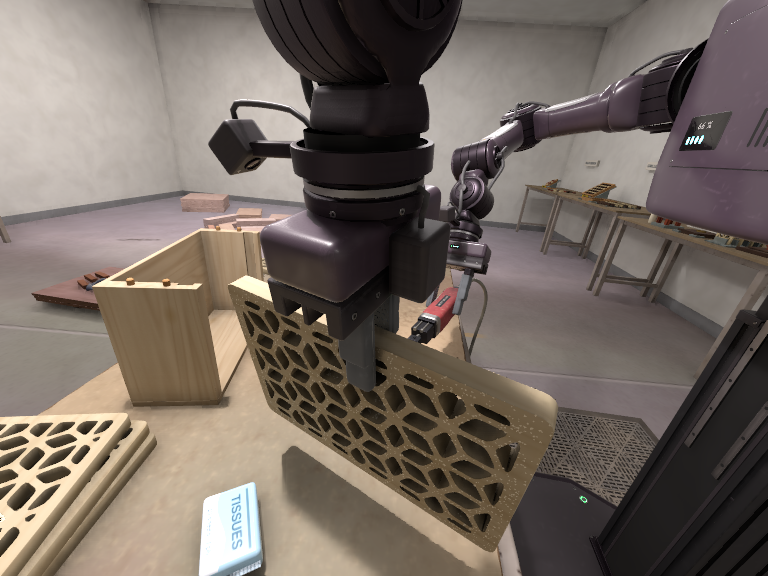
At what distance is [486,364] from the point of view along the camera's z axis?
1.827 m

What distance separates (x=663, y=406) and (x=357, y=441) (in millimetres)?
2067

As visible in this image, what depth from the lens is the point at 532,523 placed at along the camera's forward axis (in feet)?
2.579

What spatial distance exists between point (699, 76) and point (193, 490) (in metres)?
0.822

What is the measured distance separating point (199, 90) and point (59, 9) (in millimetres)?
1741

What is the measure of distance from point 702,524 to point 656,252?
343.8 cm

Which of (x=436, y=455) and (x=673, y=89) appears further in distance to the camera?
(x=673, y=89)

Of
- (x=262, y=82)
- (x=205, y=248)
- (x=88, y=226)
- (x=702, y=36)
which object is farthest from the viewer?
(x=262, y=82)

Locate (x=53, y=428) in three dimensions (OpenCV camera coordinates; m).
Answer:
(-0.389, 0.165, 0.358)

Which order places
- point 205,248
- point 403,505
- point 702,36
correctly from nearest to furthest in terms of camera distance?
point 403,505 → point 205,248 → point 702,36

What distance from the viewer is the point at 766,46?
310 mm

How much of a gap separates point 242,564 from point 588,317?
2886 millimetres

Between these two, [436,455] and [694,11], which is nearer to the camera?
[436,455]

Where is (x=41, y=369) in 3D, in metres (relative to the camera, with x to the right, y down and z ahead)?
(-1.698, 0.404, 1.507)

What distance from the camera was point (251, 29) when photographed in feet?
15.996

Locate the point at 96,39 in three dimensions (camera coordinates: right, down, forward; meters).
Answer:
(-3.990, -3.449, 4.216)

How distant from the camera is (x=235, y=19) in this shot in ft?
15.902

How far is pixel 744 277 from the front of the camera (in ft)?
7.280

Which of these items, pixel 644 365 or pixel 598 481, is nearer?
pixel 598 481

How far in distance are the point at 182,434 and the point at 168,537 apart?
133 millimetres

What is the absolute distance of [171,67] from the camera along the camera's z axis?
17.134ft

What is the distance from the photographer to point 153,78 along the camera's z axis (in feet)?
16.906

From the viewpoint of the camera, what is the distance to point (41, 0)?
3586mm
